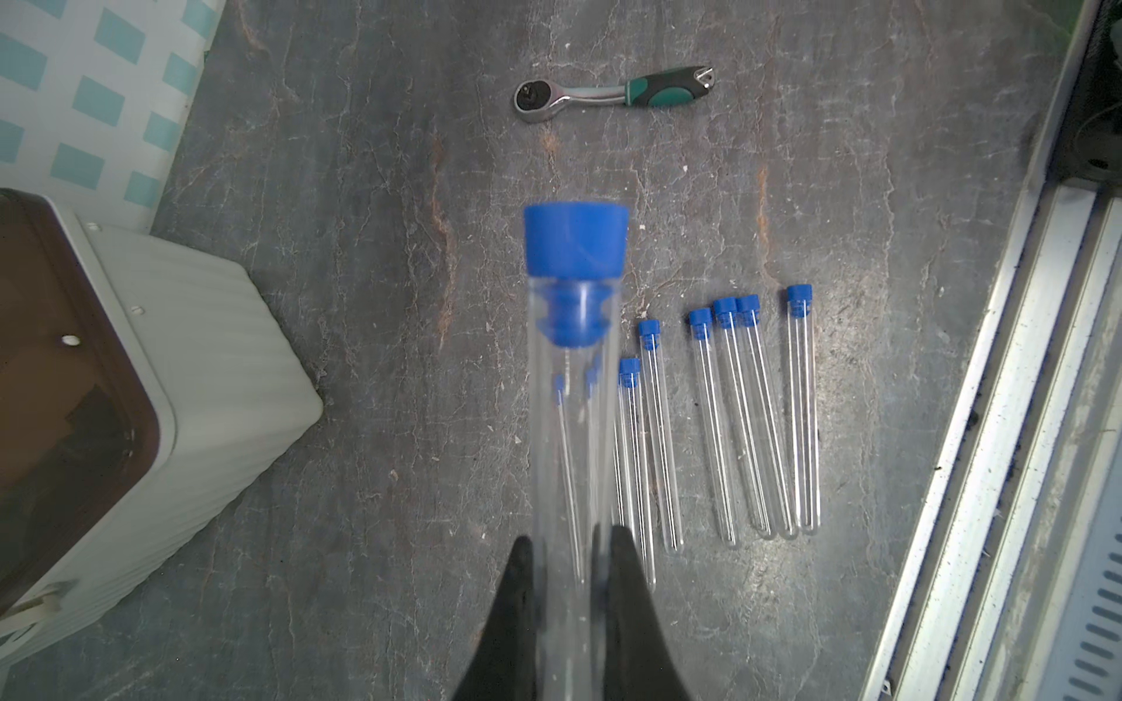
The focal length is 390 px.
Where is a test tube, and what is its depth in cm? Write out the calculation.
Location: (699, 317)
Endpoints: (699, 309), (728, 542)
Apparent span = √((728 - 699)² + (542 - 309)²) = 235 px
Actual span ≈ 15.9 cm
Distance = focal length × actual span / apparent span = 390 × 15.9 / 235 = 26.4 cm
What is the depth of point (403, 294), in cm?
33.9
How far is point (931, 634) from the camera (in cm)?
25.9
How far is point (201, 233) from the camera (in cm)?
38.0
